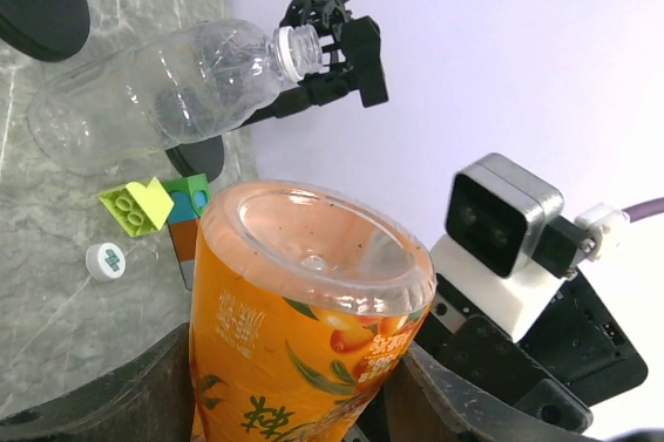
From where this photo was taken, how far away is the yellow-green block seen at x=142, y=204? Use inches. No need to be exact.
Around 15 inches.
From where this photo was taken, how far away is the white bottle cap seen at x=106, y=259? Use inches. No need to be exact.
Around 14 inches.
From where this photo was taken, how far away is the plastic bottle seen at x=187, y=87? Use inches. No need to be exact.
Around 11 inches.
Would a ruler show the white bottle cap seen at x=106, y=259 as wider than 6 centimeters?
no
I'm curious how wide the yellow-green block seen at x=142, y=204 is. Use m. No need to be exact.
The yellow-green block seen at x=142, y=204: about 0.05 meters.
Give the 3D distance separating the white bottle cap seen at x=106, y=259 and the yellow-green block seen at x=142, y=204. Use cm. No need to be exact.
Straight line: 5 centimeters.
